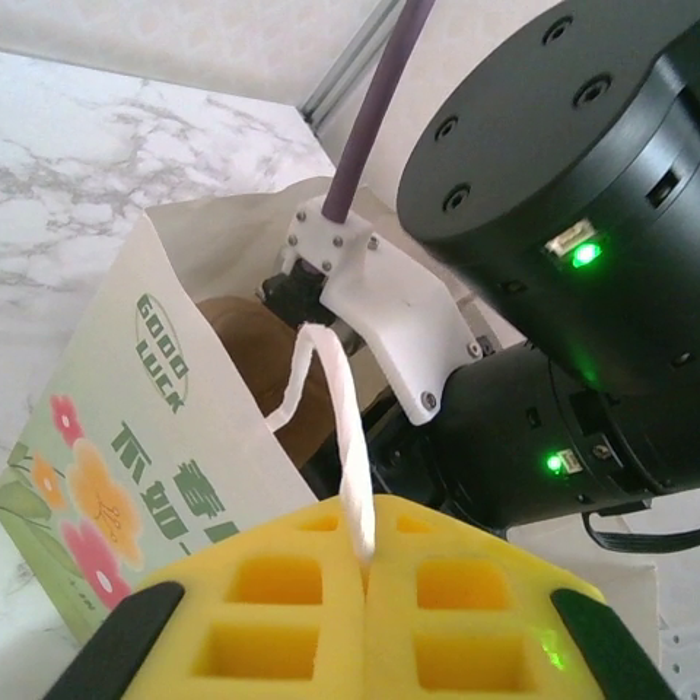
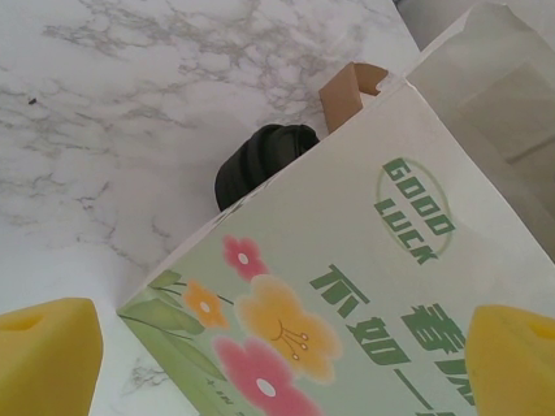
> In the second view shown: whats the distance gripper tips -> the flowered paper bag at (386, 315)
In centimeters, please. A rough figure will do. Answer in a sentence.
It measures 10 centimetres.
